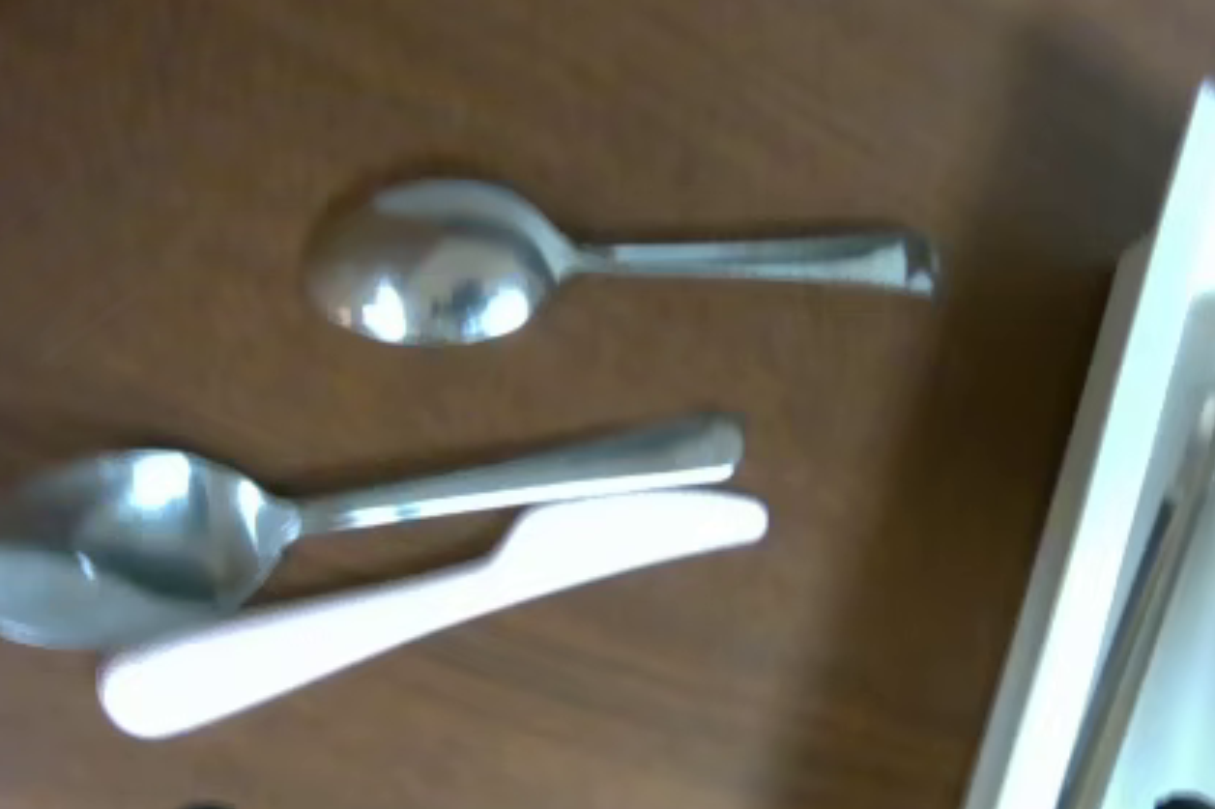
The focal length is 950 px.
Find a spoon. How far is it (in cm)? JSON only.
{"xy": [439, 265], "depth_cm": 24.6}
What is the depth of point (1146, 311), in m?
0.273
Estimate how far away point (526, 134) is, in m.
0.262
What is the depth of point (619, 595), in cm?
26.4
